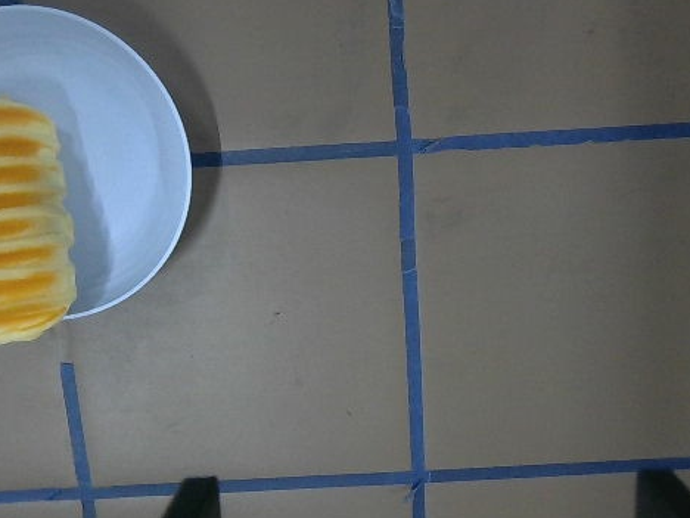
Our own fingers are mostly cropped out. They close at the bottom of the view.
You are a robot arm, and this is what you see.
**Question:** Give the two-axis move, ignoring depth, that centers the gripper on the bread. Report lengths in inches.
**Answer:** left: 9.1 inches and up: 1.8 inches

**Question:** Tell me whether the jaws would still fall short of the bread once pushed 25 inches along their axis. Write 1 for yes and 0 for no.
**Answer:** 0

